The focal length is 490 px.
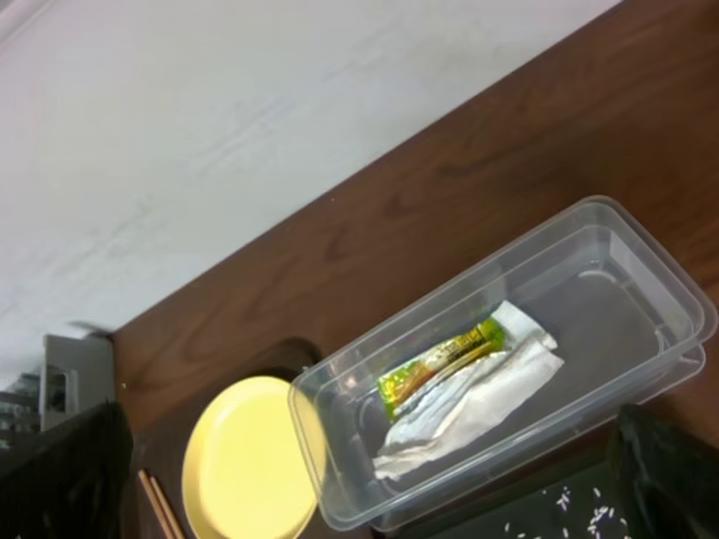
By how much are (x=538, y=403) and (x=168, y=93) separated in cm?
45.3

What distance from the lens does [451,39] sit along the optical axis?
526mm

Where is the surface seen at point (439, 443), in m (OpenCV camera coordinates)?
(0.073, 0.158, 0.439)

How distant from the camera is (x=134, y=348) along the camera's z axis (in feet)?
2.313

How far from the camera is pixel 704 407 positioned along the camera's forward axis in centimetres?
37.4

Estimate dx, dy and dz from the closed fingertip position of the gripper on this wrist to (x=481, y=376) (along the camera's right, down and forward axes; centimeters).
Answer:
(11.1, 6.3, 34.8)

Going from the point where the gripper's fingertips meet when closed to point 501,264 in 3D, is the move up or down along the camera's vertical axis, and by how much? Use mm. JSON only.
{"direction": "up", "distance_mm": 39}

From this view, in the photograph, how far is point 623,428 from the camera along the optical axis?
0.091 meters

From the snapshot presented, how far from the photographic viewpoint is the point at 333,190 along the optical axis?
25.41 inches

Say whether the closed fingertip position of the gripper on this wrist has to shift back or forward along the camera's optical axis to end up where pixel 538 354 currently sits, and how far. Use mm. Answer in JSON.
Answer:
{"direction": "forward", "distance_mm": 326}

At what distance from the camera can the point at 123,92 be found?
0.459 meters

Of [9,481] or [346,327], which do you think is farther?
[346,327]

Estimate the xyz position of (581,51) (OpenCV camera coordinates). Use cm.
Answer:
(25.6, -25.1, 55.2)

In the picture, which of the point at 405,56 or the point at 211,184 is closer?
the point at 405,56

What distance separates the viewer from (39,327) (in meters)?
0.673

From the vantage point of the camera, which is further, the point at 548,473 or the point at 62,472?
the point at 548,473

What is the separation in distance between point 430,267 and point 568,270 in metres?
0.143

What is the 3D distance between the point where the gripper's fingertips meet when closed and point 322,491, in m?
0.341

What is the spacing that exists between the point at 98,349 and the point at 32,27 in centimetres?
45.3

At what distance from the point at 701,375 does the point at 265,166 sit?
48.2cm

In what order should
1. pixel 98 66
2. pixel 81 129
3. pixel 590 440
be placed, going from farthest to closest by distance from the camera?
pixel 81 129 > pixel 98 66 > pixel 590 440

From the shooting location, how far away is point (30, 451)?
0.235 ft

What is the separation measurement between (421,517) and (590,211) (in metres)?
0.305

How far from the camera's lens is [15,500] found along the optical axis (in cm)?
6.7

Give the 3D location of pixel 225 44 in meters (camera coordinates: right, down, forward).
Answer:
(-0.126, -0.212, 0.454)

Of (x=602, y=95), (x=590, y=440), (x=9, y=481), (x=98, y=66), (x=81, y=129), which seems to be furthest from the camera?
(x=602, y=95)

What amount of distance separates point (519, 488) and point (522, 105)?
16.16 inches
